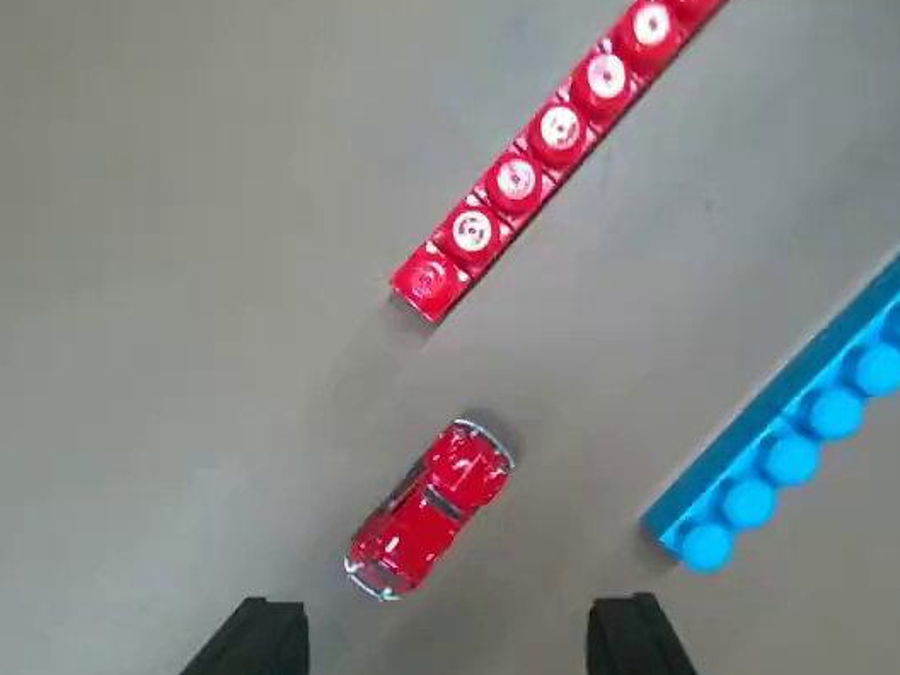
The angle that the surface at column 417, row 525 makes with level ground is 2°.
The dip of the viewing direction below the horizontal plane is 86°.
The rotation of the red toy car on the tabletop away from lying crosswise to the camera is 50°.
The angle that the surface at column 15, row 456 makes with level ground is 0°.
